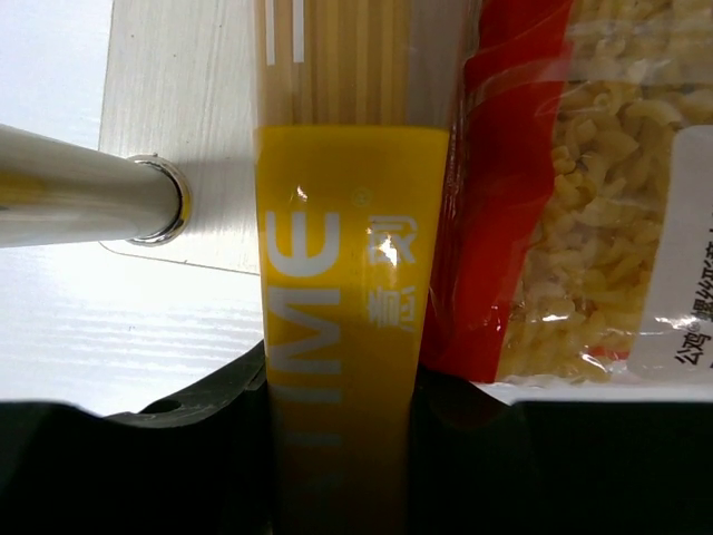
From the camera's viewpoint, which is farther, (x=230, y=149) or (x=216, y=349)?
(x=216, y=349)

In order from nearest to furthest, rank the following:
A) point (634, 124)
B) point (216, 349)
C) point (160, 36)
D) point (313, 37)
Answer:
point (313, 37)
point (634, 124)
point (160, 36)
point (216, 349)

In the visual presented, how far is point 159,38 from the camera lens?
0.198 m

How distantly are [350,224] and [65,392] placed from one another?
0.759 feet

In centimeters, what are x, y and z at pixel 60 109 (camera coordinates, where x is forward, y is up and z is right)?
(21.3, 7.6, -15.1)

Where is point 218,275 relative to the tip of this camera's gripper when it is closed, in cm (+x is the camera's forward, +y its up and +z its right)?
(7.4, 1.3, -6.9)

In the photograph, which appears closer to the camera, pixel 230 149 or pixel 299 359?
pixel 299 359

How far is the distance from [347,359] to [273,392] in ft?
0.052

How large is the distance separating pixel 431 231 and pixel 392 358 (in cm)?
2.4

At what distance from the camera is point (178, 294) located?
223 millimetres

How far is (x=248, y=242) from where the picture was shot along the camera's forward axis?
8.61 inches

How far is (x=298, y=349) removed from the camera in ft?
0.258

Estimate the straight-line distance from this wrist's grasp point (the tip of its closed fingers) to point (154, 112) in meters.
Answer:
0.144

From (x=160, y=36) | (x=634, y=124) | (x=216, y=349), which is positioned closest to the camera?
(x=634, y=124)

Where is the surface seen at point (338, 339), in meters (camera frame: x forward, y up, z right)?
(0.078, -0.013, -0.005)

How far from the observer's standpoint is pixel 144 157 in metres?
0.207

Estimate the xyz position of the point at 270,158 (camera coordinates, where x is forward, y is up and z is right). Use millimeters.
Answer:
(71, 17, -16)

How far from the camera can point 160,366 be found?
0.227 m

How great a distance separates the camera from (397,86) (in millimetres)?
69

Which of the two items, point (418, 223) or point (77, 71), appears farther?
point (77, 71)

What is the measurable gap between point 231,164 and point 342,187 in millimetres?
153

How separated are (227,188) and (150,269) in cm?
5.9

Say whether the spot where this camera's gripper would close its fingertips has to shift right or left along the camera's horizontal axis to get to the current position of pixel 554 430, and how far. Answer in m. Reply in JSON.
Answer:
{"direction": "right", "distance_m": 0.020}

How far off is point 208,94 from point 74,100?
0.073 metres

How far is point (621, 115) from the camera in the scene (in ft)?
0.344

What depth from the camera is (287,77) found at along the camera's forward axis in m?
0.068

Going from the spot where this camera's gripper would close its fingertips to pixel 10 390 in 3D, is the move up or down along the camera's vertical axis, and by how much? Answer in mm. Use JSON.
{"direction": "down", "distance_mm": 47}
